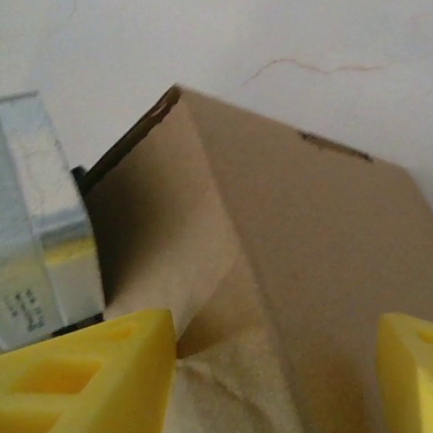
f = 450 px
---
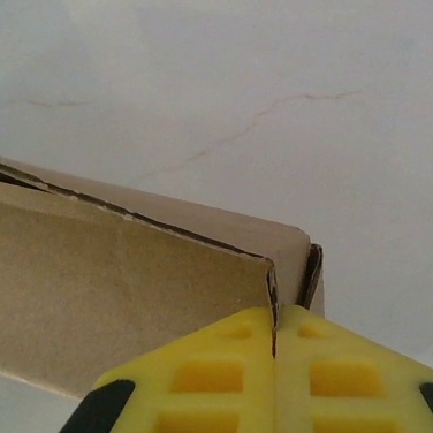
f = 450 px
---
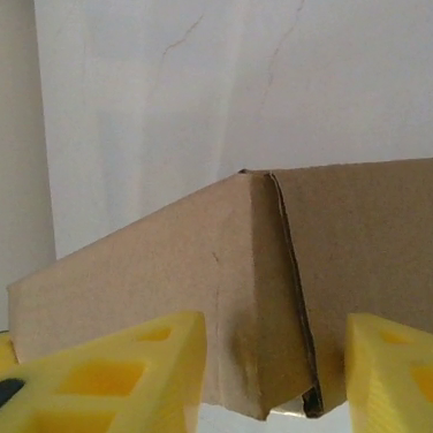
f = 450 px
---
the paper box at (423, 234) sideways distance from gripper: 1.7 in right
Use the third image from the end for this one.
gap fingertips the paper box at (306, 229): 1.2 in
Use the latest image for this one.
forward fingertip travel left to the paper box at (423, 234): 1.5 in
